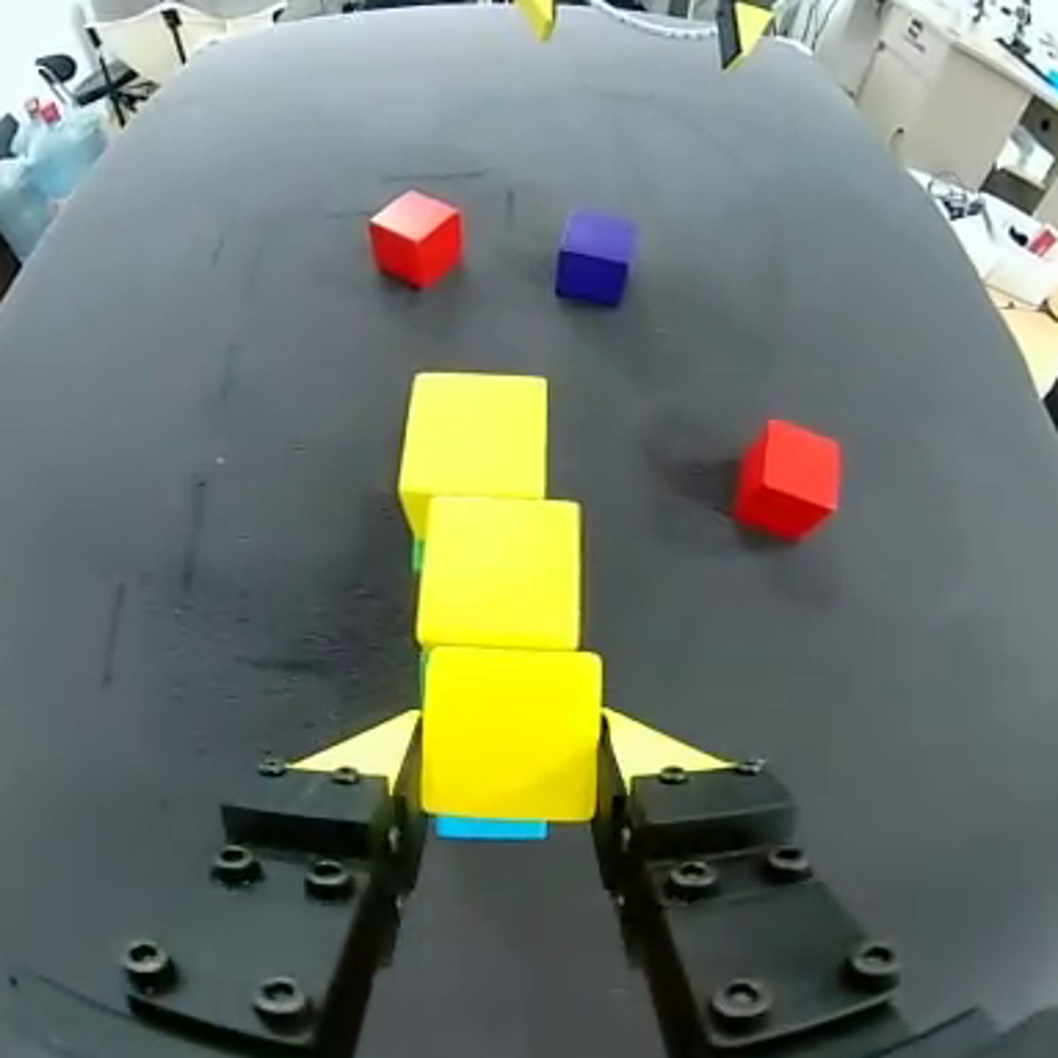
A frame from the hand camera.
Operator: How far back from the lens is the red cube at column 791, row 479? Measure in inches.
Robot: 7.5 in
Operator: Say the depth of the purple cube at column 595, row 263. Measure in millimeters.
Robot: 236 mm
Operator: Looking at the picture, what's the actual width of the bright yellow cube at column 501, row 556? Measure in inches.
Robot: 1.2 in
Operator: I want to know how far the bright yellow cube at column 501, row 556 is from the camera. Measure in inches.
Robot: 4.5 in
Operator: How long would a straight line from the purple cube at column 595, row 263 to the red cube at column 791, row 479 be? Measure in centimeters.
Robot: 12.3 cm
